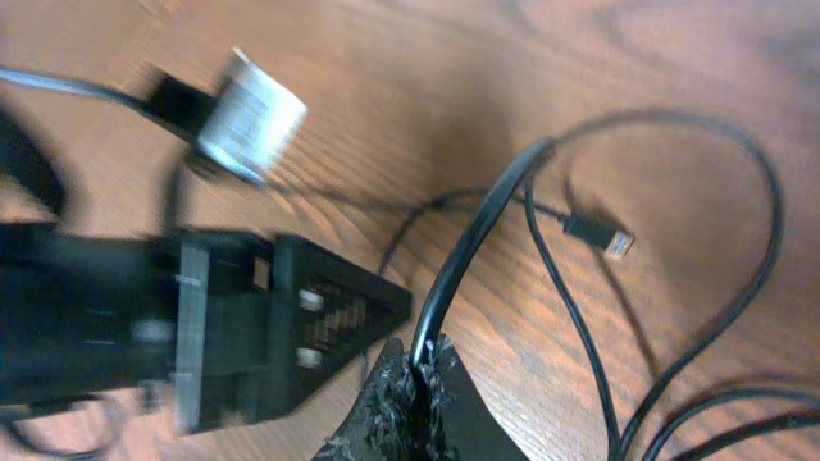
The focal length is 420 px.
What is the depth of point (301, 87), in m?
0.426
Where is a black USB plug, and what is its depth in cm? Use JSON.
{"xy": [584, 228], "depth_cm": 26.3}
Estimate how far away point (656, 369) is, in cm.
22.2
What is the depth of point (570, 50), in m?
0.311
